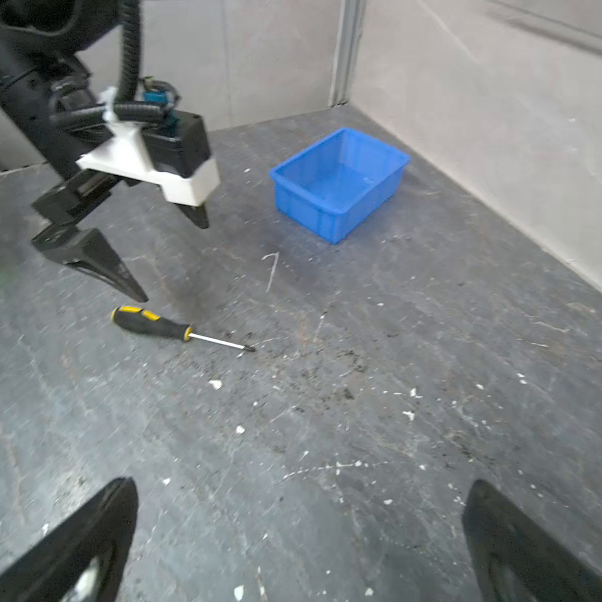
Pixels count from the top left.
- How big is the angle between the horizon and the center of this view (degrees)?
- around 51°
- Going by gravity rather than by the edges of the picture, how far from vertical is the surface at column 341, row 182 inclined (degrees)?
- around 89°
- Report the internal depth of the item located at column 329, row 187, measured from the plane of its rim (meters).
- around 0.06 m
